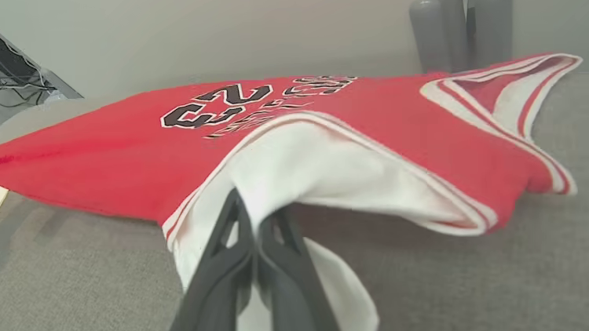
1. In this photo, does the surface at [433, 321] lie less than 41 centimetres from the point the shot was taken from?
Yes
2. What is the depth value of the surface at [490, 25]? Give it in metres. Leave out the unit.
0.505
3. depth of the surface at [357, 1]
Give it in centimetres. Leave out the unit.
51.8
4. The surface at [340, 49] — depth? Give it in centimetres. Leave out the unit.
61.1
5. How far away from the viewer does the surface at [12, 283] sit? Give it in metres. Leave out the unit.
0.298
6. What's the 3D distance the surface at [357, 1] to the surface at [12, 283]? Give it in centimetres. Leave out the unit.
49.6
